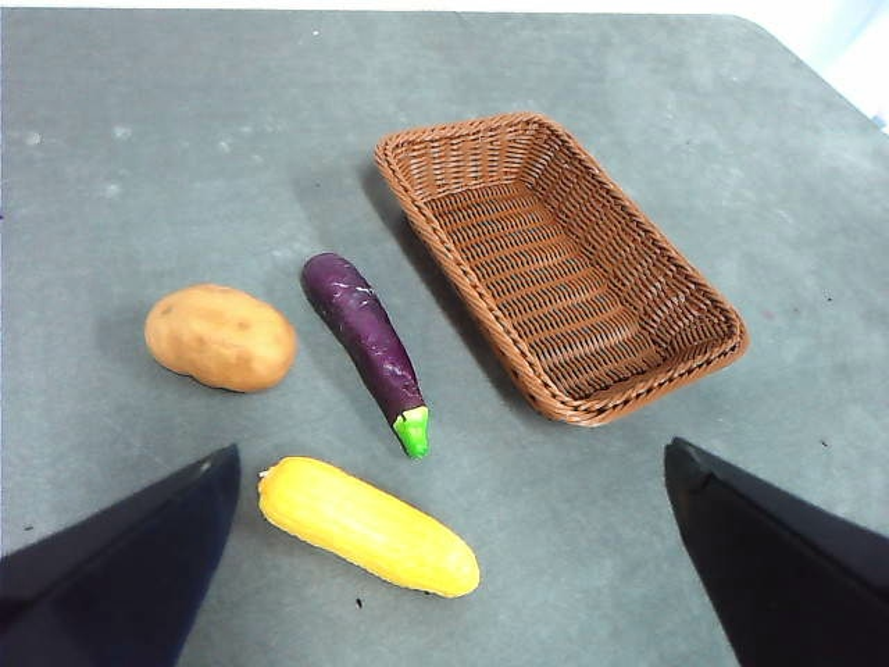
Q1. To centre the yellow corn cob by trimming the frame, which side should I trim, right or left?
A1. Right.

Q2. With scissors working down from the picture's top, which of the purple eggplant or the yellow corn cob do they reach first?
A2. The purple eggplant.

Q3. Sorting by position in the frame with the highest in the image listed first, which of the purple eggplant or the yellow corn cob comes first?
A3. The purple eggplant.

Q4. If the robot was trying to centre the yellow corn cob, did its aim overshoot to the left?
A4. No.

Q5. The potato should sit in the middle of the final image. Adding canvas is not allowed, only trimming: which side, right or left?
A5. Right.

